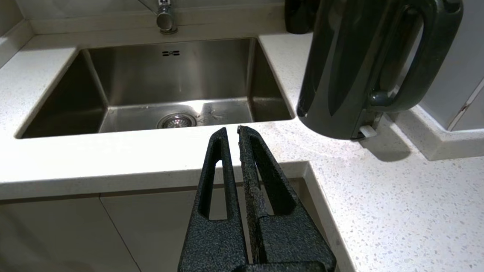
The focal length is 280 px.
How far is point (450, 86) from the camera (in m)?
0.38
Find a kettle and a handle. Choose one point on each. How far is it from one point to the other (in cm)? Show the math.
Kettle: pixel (368, 21), depth ≈ 32.3 cm
Handle: pixel (437, 2), depth ≈ 26.8 cm
Offset across the image ≈ 3.5 cm
Depth offset = 32.3 - 26.8 = 5.5 cm
Straight-line distance = √(offset across the image² + depth offset²) = √(3.5² + 5.5²) = 6.5 cm
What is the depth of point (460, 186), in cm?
36.7
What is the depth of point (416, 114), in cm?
41.7
